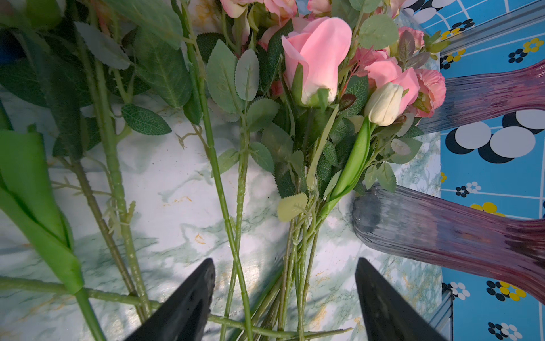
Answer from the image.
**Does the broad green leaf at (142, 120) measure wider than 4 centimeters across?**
no

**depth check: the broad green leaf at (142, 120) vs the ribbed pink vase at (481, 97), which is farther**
the ribbed pink vase

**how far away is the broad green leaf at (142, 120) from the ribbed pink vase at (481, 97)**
around 49.2 centimeters

